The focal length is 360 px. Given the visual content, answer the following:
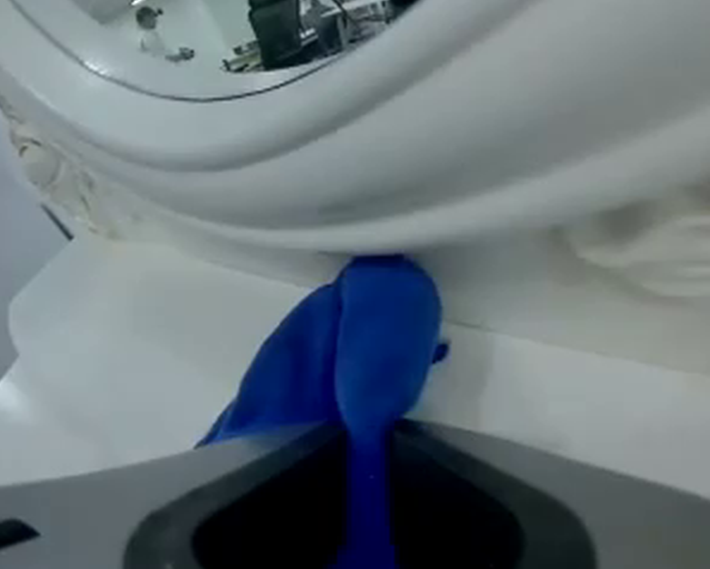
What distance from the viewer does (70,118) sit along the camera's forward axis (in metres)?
0.148

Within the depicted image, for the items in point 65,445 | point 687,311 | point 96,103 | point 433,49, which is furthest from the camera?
point 65,445

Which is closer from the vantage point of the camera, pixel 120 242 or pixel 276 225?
pixel 276 225

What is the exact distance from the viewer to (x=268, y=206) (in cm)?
11.2

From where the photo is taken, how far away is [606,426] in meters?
0.100

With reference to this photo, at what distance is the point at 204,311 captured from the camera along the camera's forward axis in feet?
0.680

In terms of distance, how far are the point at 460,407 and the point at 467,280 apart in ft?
0.150

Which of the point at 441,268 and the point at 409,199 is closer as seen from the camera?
the point at 409,199

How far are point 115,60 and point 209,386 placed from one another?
0.182 meters

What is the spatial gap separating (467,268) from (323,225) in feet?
0.156

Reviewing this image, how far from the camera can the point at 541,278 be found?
0.098 meters

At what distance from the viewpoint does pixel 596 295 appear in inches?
3.62

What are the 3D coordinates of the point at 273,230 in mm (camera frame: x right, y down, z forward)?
(-29, -19, 124)

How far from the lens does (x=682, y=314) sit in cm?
8.0

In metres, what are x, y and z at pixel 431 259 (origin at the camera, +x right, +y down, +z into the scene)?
(0.027, -0.009, 0.124)

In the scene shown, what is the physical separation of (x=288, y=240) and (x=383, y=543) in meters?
0.105

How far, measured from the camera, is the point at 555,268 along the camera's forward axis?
0.303 feet

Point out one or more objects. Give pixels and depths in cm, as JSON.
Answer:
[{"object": "blue cloth", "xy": [352, 412], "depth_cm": 10.6}]
